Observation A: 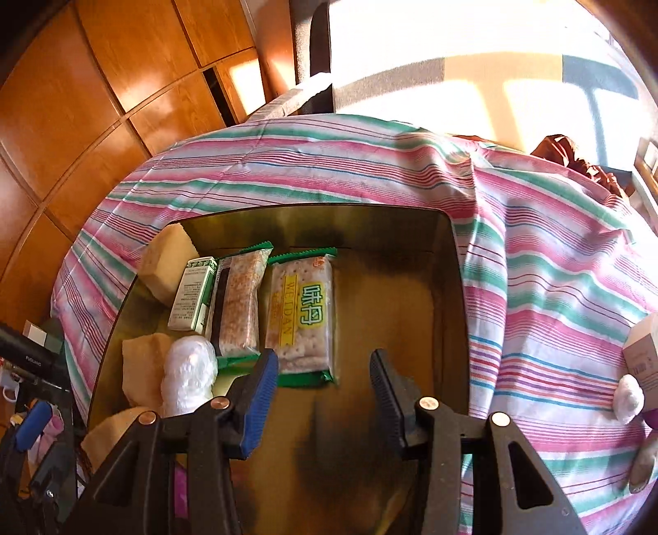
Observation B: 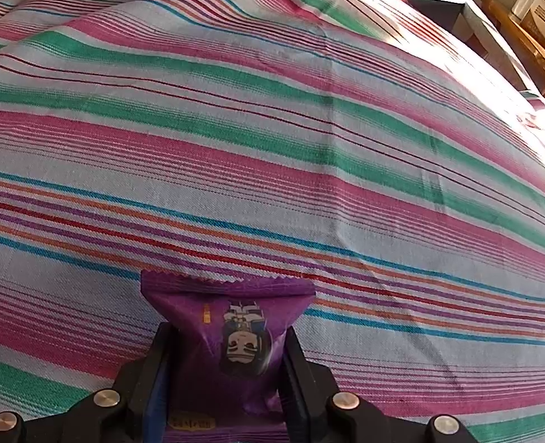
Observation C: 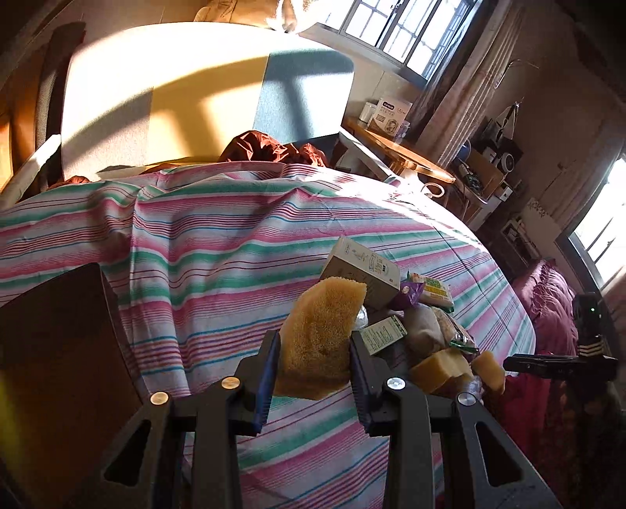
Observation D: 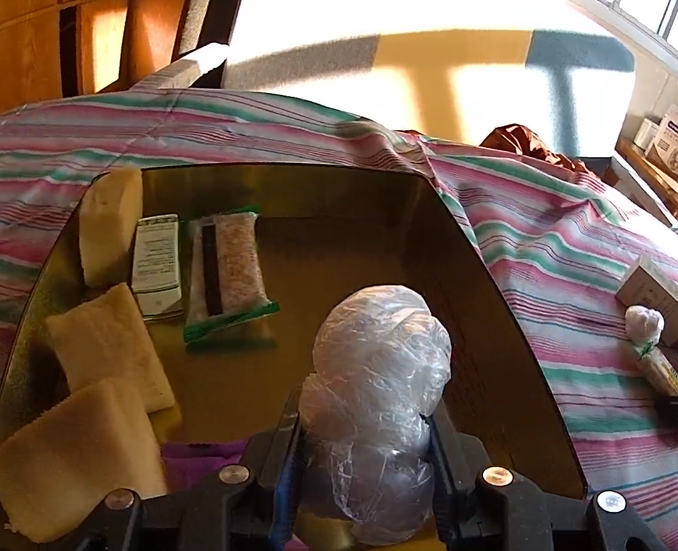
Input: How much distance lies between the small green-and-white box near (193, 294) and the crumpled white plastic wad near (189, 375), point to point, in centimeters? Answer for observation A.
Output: Approximately 7.5 centimetres.
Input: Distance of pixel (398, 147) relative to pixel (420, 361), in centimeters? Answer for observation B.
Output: Approximately 12.5 centimetres.
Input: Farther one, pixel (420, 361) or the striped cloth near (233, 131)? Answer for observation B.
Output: The striped cloth near (233, 131).
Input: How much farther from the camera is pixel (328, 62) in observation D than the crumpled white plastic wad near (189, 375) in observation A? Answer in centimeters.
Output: 72.0 centimetres.
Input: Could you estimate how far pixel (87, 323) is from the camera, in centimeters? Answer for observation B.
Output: Approximately 10.6 centimetres.
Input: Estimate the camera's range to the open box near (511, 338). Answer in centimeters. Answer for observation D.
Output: Approximately 21.0 centimetres.
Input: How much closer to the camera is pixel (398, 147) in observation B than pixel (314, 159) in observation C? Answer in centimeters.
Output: 36.0 centimetres.
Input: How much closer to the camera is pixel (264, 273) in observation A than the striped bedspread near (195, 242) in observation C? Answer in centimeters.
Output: 6.3 centimetres.
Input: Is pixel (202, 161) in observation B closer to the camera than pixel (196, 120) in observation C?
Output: Yes.
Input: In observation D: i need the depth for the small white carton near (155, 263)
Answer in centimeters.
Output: Approximately 22.6 centimetres.
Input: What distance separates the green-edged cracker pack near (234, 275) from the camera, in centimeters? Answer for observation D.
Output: Approximately 23.9 centimetres.
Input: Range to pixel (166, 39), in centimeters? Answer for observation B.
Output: Approximately 19.3 centimetres.
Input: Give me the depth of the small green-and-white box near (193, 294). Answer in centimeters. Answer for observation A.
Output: Approximately 19.7 centimetres.
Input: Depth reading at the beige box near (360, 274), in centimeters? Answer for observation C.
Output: Approximately 29.3 centimetres.
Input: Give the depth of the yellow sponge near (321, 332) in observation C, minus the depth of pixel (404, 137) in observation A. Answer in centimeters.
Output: -18.6 centimetres.
